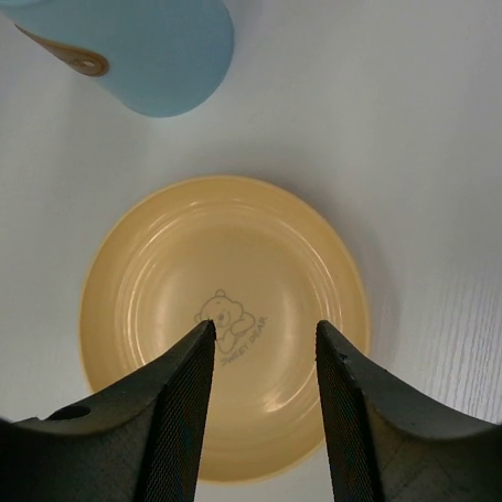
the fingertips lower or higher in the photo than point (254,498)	Higher.
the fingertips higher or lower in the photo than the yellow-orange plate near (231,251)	Lower.
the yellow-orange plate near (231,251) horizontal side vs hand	Left.
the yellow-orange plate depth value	0.299 m.
